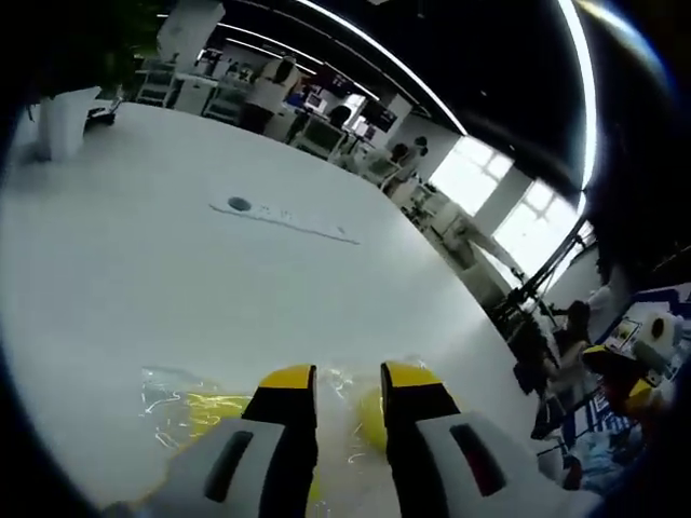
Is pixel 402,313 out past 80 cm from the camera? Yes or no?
no
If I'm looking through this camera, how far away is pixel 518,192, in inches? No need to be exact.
I'd estimate 147 in.
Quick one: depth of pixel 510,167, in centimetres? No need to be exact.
The camera is 389 cm from pixel 510,167.
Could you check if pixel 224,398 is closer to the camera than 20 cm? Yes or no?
yes
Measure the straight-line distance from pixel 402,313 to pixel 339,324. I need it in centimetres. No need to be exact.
About 14 cm.
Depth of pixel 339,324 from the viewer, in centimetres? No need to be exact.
The depth is 27 cm.
